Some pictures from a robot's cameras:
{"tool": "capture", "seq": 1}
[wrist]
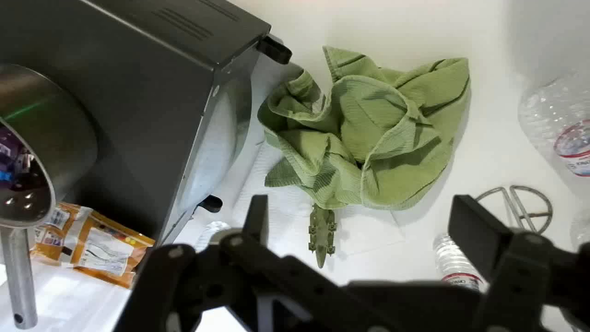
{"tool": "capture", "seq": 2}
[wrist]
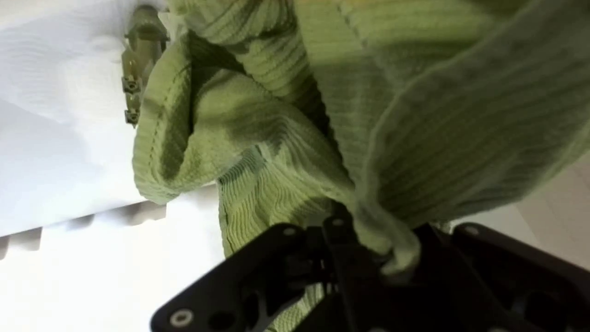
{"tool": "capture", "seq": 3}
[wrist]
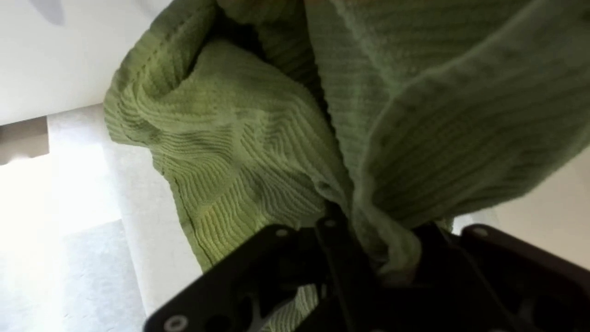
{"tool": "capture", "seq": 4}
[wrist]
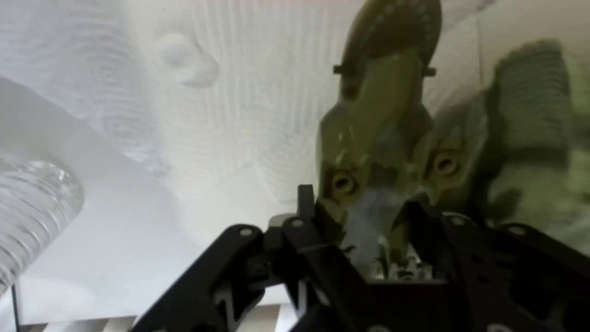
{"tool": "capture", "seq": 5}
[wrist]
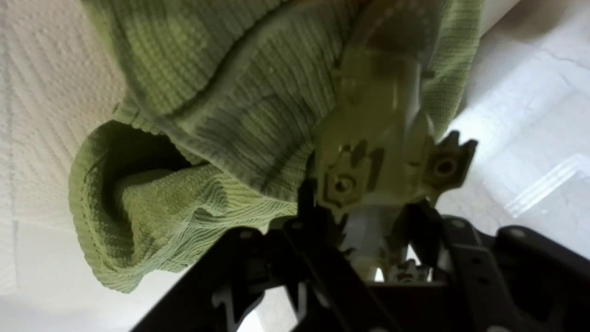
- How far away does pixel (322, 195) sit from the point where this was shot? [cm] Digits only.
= 12.9
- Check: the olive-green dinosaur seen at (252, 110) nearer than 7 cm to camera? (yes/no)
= no
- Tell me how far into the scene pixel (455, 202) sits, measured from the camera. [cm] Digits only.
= 21.6
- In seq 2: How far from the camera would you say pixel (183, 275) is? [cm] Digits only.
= 49.5
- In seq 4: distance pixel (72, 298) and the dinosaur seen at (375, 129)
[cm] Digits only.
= 47.2
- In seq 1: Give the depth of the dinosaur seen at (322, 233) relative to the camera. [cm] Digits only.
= 61.4
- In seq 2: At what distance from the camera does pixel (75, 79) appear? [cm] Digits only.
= 33.3
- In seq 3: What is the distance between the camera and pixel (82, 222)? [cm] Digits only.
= 31.6
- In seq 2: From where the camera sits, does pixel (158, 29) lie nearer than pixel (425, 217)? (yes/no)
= no
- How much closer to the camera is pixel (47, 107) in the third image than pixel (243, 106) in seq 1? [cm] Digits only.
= 11.0
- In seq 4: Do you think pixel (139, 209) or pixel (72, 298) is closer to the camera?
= pixel (139, 209)
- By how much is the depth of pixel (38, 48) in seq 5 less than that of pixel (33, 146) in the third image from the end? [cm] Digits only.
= 17.7
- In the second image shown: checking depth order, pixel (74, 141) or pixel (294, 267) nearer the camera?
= pixel (294, 267)
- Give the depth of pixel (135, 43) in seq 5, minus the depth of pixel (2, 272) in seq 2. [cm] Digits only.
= -43.9
